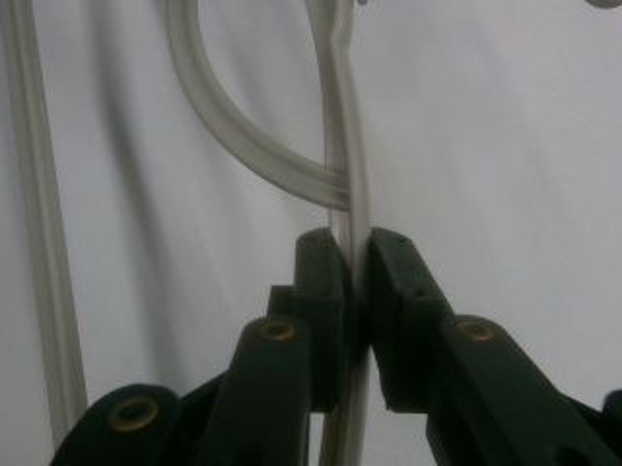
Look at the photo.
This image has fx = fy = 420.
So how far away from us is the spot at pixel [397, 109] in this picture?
22.1 cm.
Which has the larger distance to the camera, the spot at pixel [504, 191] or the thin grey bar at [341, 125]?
The spot at pixel [504, 191].
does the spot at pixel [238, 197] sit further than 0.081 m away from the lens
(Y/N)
Y.
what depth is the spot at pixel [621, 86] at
27.6 cm.
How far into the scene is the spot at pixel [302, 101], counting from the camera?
20.6 cm.
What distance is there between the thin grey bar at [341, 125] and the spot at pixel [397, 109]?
14.4 cm.
